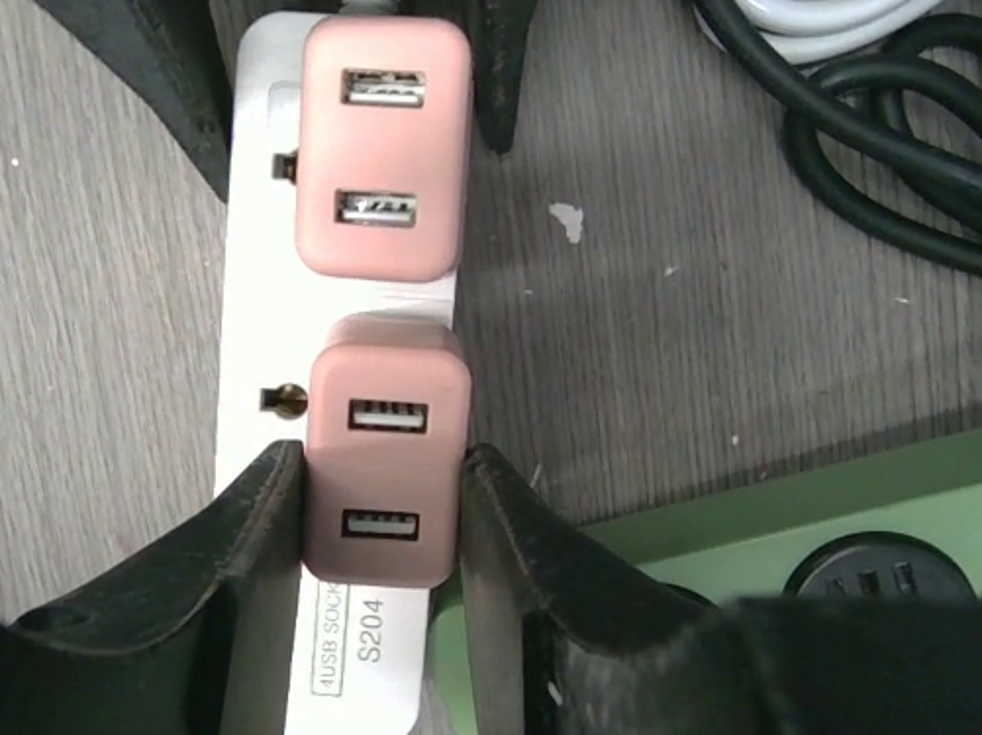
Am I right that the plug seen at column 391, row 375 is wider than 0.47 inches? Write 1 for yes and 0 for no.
1
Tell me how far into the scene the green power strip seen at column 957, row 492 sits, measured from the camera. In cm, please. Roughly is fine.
Approx. 16 centimeters
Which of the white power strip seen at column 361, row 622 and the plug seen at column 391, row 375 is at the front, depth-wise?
The plug
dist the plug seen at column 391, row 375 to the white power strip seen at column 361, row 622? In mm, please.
Approx. 66 millimeters
